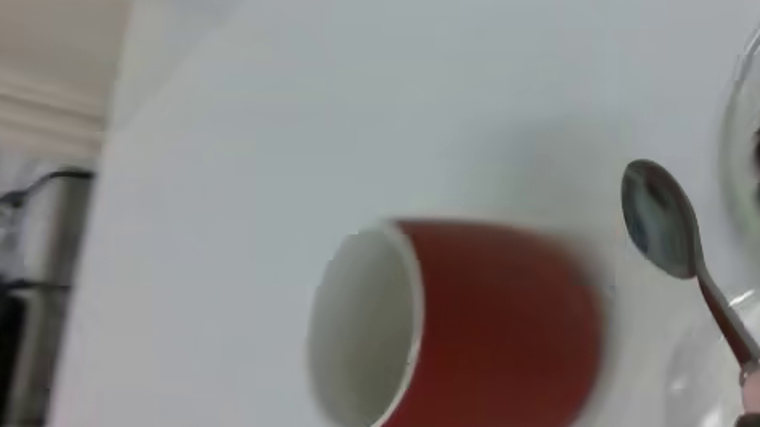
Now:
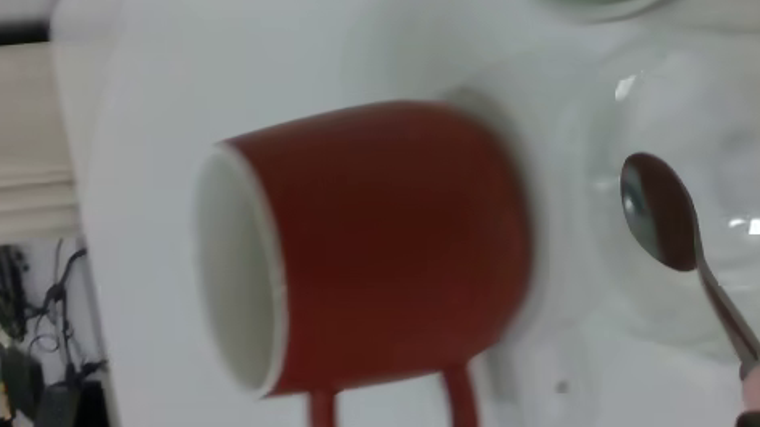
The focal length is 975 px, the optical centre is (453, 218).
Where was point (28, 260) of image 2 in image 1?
out of view
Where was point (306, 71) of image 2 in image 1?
[417, 147]
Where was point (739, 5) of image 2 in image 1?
out of view
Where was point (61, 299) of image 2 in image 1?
[18, 208]
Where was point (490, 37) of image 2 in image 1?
[618, 206]
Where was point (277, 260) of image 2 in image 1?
[414, 341]
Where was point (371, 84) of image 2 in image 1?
[483, 188]
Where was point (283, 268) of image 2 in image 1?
[417, 349]
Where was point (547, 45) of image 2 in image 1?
hidden
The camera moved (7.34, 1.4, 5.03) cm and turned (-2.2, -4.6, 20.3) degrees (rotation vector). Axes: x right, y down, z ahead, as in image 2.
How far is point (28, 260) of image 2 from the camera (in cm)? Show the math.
Same point in image 1: out of view, so can't triangulate
Depth ≈ 165.0 cm
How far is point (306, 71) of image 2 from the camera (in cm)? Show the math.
Same point in image 1: (417, 147)
Lens distortion: small
Corrected for the turn = (417, 147) rotated by (2.2, 4.6, -20.3) degrees = (465, 113)
Parallax in x = 465 - 306 = 159 px
Pixels from centre = 465 - 453 = 12 px
Depth = (focal length * move right - pixels from centre * move ahead) / parallax = (975 * 7.34 - 12 * 5.03) / 159 = (7156.5 - 60.36) / 159 = 7096.14 / 159 = 44.6 cm
